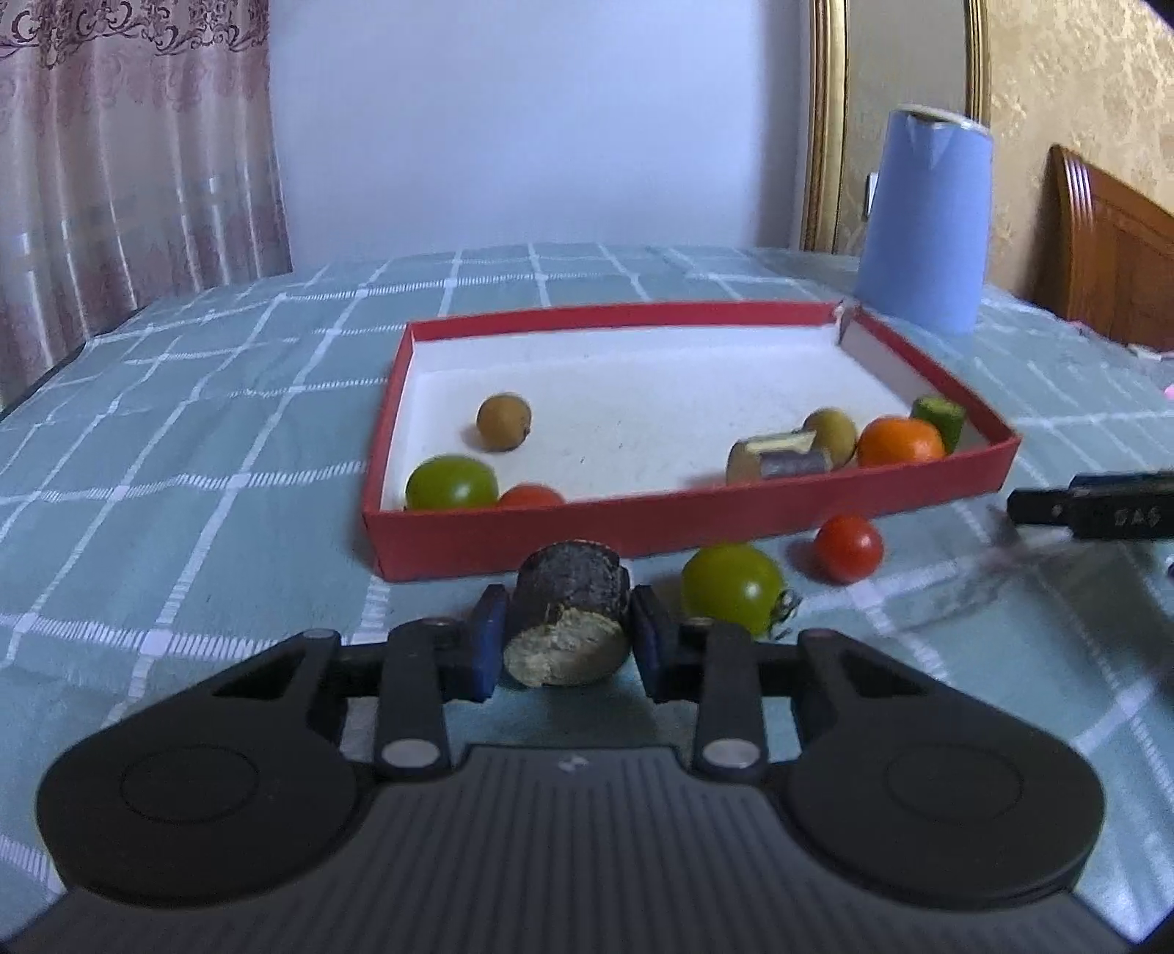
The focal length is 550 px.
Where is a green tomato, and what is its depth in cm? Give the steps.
Location: (450, 481)
Endpoints: (406, 485), (496, 479)
Apparent size = √((496 − 406)² + (485 − 479)²) = 90 px
Physical size ≈ 3.3 cm
Depth = focal length × physical size / apparent size = 550 × 3.3 / 90 = 20.2 cm
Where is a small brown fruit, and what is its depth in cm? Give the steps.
Location: (503, 420)
Endpoints: (503, 392), (503, 452)
Apparent size = 452 − 392 = 60 px
Physical size ≈ 2.7 cm
Depth = focal length × physical size / apparent size = 550 × 2.7 / 60 = 24.8 cm
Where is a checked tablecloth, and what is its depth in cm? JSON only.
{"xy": [219, 557], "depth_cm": 19.2}
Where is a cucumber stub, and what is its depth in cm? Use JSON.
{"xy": [938, 418], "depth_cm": 23.9}
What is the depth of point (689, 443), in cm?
26.2
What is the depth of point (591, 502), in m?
0.18
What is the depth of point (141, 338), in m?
0.44
